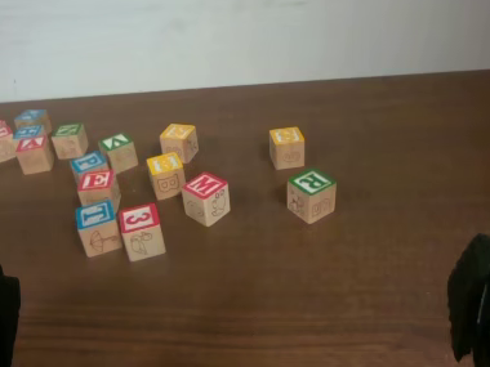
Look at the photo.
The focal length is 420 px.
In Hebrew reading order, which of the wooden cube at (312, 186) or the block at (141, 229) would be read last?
the block

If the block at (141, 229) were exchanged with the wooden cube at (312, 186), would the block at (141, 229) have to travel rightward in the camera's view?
yes

